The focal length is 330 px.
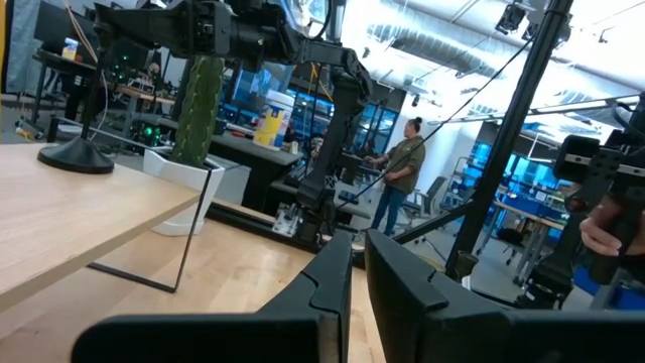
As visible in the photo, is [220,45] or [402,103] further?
[402,103]

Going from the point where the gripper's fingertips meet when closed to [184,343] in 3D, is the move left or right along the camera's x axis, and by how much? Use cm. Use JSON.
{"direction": "left", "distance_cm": 2.6}

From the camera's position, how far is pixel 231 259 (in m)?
0.600

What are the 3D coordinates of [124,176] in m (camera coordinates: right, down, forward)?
(-0.233, -0.010, 0.376)

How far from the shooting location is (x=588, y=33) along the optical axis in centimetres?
343.6

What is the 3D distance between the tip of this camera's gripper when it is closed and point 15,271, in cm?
18.9

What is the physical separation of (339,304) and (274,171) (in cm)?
107.2

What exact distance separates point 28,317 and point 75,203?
6.17 inches

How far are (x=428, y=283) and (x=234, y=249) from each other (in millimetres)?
625

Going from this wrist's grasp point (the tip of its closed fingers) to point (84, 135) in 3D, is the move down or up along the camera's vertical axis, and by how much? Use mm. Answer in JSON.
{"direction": "up", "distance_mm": 75}

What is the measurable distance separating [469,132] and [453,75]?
0.863 m

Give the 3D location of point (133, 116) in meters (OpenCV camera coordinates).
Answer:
(-2.659, -0.955, 4.501)

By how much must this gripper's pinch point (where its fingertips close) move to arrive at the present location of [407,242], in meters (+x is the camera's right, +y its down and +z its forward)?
(0.189, 0.119, 0.677)

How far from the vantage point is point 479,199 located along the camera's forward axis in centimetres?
75.3

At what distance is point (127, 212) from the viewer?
289 millimetres

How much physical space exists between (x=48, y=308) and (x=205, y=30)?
34.5 centimetres

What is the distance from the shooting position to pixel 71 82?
367.2 centimetres

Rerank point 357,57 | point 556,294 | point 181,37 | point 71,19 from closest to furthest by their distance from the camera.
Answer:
point 181,37, point 357,57, point 556,294, point 71,19

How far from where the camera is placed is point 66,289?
0.380 m

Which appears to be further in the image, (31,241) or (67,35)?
(67,35)

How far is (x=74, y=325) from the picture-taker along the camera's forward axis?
336mm

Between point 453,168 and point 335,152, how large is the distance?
14.794 feet

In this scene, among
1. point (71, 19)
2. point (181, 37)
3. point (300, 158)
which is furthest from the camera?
point (71, 19)

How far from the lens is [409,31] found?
419.6 cm

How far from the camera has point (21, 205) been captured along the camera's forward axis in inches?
9.41

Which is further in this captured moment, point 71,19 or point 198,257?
point 71,19

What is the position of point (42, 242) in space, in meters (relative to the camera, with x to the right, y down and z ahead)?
(-0.180, 0.036, 0.205)
